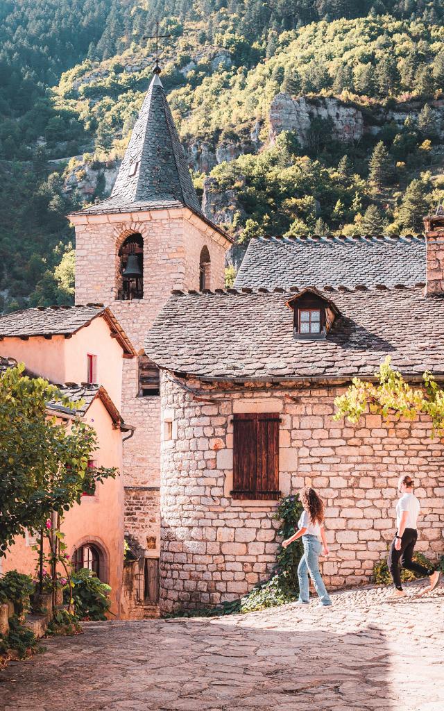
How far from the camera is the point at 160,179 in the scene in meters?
26.2

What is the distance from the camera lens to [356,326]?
46.4 feet

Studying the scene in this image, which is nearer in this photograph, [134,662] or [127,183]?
[134,662]

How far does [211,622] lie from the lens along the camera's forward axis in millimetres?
9891

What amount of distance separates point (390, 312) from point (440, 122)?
6896 centimetres

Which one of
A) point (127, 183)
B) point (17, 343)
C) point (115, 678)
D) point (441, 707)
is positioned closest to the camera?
point (441, 707)

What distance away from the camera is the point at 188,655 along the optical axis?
297 inches

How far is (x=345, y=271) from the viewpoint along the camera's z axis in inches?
843

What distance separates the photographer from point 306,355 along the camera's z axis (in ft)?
43.2

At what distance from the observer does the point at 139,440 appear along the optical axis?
24156 millimetres

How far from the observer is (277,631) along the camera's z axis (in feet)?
29.7

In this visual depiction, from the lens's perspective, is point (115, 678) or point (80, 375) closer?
point (115, 678)

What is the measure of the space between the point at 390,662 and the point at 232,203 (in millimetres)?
52525

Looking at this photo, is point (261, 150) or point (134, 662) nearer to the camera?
point (134, 662)

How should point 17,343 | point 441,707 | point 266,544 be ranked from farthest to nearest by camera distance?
point 17,343
point 266,544
point 441,707

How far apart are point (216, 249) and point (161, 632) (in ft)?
66.3

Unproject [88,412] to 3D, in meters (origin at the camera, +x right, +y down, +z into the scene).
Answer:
(-2.34, 1.00, 15.84)

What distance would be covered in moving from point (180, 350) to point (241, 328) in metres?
1.28

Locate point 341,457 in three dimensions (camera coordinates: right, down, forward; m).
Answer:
(1.64, 1.40, 12.40)

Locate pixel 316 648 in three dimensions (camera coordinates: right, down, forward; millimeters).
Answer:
(818, 2552, 7883)

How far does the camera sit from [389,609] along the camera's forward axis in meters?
9.84

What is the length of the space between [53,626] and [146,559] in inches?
423

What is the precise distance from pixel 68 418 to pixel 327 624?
648cm
